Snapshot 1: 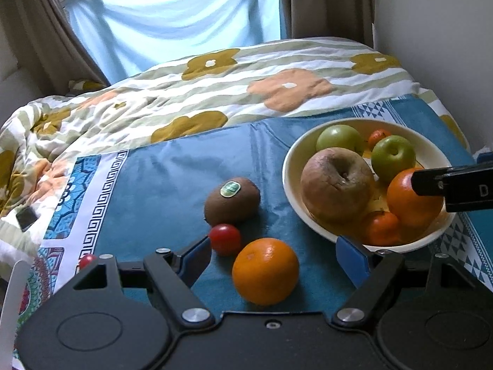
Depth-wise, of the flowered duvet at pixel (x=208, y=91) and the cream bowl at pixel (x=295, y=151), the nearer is the cream bowl.
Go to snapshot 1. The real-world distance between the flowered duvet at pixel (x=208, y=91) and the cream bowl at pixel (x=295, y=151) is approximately 74.2 cm.
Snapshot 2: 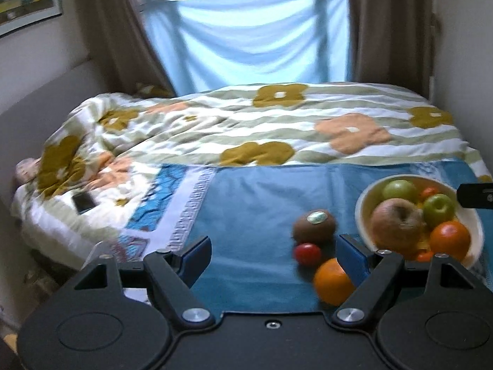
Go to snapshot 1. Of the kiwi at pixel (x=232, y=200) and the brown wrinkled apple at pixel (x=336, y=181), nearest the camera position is the brown wrinkled apple.
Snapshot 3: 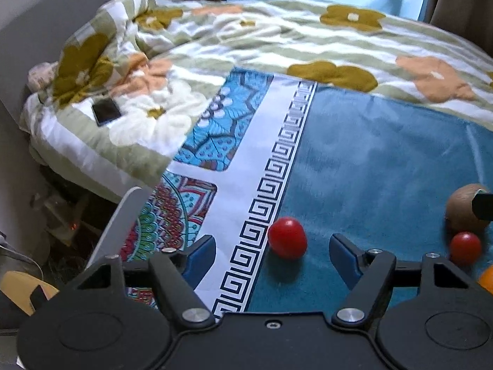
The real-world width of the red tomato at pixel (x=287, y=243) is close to 3.2 cm.
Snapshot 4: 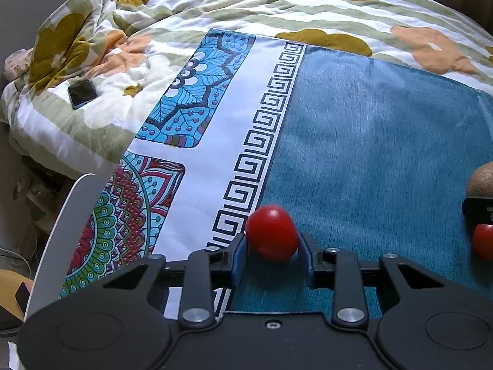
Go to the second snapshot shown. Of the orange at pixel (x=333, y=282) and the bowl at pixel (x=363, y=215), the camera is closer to the orange.
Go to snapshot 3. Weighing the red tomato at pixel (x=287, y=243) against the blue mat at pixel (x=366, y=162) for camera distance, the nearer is the red tomato.
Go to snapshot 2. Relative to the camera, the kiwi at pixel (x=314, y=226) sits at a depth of 34.3 cm.
